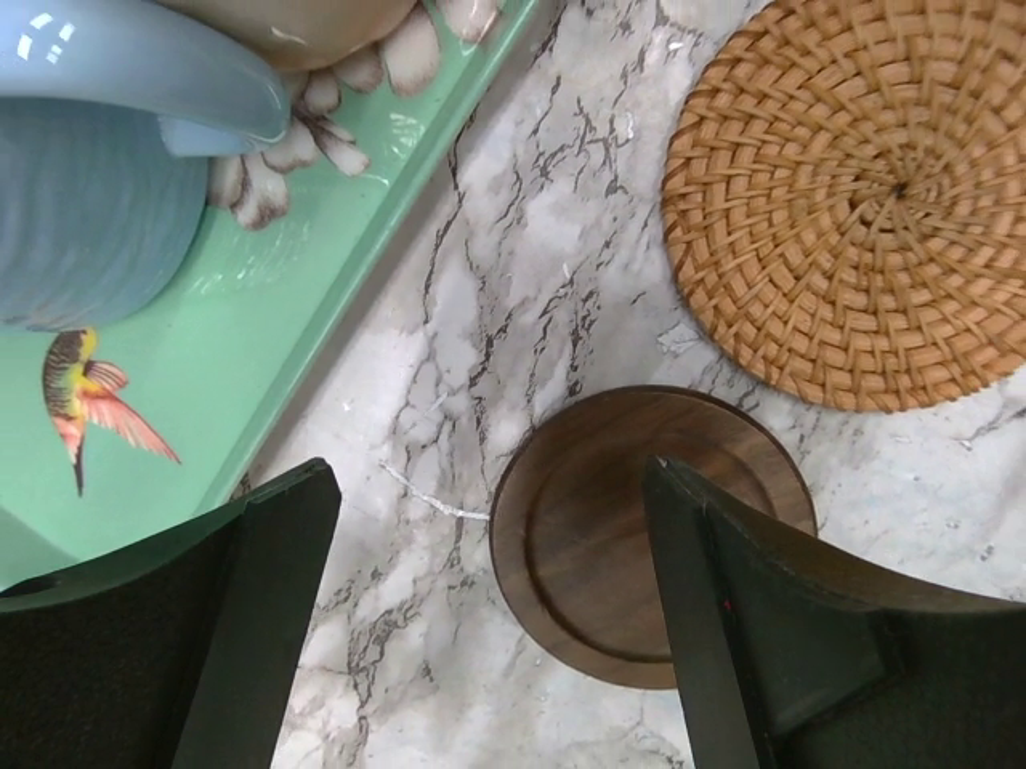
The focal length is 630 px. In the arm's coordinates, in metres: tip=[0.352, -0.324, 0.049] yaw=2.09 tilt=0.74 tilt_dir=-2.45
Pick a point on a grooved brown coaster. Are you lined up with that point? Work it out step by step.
Grooved brown coaster: at (571, 556)
Spot straight below the gripper: (510, 440)
Offset right in the picture: about 0.018 m
Offset up in the picture: about -0.032 m
Picture right, in the arm's axes = (cos(yaw), sin(yaw)) = (cos(2.09), sin(2.09)) = (-0.496, 0.868)
Picture up, in the arm's axes = (-sin(yaw), cos(yaw)) = (-0.868, -0.496)
Move = offset right * picture right + offset up * picture up = 0.018 * (-0.496, 0.868) + (-0.032) * (-0.868, -0.496) = (0.019, 0.031) m
Target = tip + move = (0.352, -0.324) + (0.019, 0.031) = (0.371, -0.293) m
Length of the move = sqrt(0.019^2 + 0.031^2) = 0.036 m
Lined up (within 0.02 m)? 0.036 >= 0.02, so no
